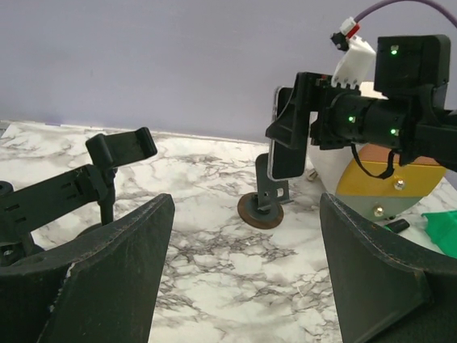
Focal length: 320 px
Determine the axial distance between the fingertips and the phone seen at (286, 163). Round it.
25 cm
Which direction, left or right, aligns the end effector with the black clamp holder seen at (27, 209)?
left
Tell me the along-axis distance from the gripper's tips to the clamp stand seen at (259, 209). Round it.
23 cm
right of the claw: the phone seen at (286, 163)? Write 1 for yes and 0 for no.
1
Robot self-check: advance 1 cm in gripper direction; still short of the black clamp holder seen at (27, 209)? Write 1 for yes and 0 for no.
1
